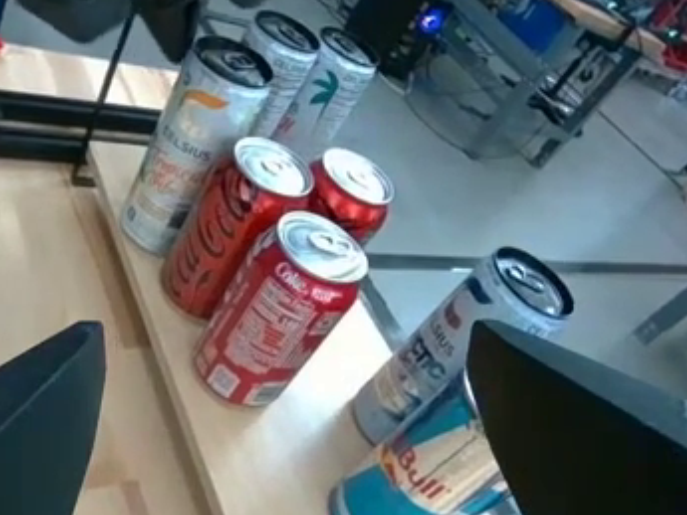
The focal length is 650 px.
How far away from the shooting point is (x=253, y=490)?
380mm

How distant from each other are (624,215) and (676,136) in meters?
2.006

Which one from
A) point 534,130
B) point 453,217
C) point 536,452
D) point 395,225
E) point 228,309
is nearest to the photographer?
point 536,452

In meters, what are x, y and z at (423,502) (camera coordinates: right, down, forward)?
(0.040, 0.127, 0.351)

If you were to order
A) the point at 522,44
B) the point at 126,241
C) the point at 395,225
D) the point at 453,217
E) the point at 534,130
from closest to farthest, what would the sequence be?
the point at 126,241
the point at 395,225
the point at 453,217
the point at 522,44
the point at 534,130

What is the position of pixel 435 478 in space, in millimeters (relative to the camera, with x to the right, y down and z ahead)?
(45, 112, 342)

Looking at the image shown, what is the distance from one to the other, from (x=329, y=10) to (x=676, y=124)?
337.1cm

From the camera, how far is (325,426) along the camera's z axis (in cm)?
44.3

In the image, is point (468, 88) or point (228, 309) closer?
point (228, 309)

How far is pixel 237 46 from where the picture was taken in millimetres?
420

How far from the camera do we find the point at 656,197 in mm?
4299

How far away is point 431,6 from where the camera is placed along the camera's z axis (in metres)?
3.364

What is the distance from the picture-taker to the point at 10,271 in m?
0.441

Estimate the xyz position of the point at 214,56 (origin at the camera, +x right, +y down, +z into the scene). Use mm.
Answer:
(-82, -127, 400)

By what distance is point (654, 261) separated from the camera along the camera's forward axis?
11.584ft

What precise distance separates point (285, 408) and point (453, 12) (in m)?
3.341

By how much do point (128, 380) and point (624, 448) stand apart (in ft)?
1.328

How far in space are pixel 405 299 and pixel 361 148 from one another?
890 millimetres

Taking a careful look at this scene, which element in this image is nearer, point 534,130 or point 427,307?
point 427,307

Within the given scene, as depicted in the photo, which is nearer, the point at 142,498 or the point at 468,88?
the point at 142,498

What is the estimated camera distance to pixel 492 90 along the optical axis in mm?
3596

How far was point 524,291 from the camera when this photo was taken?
0.381 m

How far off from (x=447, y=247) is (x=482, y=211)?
463mm
